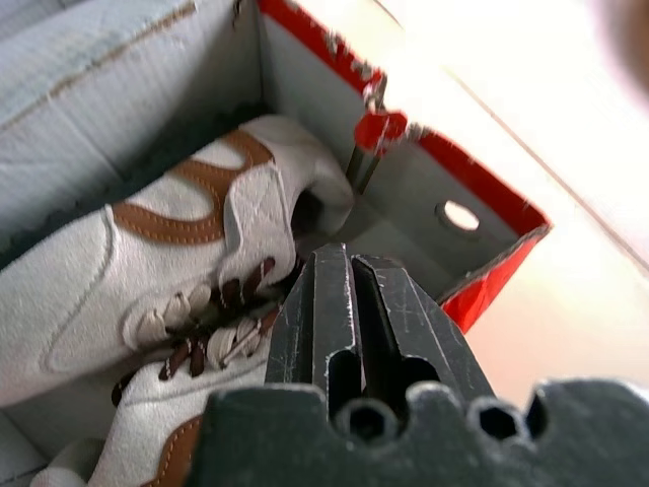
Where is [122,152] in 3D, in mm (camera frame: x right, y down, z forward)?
(-79, -36, 160)

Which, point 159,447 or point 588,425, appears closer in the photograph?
point 588,425

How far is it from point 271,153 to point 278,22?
0.167 feet

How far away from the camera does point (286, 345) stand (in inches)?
2.74

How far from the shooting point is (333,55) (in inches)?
5.67

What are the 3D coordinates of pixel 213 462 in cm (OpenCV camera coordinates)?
(-1.3, 2.7, 4.9)

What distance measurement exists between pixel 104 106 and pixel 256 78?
6.8cm

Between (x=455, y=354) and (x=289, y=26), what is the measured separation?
134 millimetres

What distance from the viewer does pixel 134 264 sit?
128 mm

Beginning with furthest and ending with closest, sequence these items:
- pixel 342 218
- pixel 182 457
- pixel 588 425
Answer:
pixel 342 218 → pixel 182 457 → pixel 588 425

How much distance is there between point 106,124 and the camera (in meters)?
0.146

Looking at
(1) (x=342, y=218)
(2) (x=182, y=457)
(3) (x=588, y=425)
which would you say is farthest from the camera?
(1) (x=342, y=218)

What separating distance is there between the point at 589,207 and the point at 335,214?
0.147 meters

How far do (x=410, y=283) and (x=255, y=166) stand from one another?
0.085 metres

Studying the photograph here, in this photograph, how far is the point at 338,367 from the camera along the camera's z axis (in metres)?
0.064

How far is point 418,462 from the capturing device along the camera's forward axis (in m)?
0.050

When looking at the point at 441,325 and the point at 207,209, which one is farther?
the point at 207,209

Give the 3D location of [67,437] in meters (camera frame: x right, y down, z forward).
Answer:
(-0.096, 0.074, 0.150)

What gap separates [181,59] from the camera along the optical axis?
15.0 cm

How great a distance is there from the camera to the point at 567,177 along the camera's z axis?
21.9 centimetres

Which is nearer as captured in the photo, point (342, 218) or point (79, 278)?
point (79, 278)

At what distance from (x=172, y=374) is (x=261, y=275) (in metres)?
0.044

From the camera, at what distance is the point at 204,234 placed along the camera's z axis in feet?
0.449
